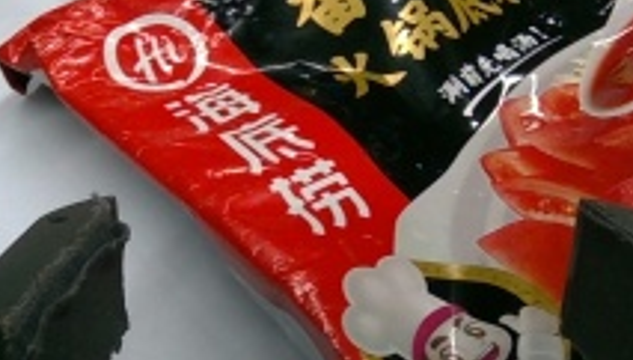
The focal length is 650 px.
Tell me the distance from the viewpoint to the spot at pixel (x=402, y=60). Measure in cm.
17.3
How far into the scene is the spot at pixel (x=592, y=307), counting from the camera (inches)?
3.5
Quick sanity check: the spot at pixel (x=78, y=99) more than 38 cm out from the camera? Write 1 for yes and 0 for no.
0
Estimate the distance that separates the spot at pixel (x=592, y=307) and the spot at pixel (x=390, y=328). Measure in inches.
1.5
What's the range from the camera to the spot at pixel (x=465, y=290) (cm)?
12.6
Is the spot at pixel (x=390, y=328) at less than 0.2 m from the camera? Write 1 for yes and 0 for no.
1
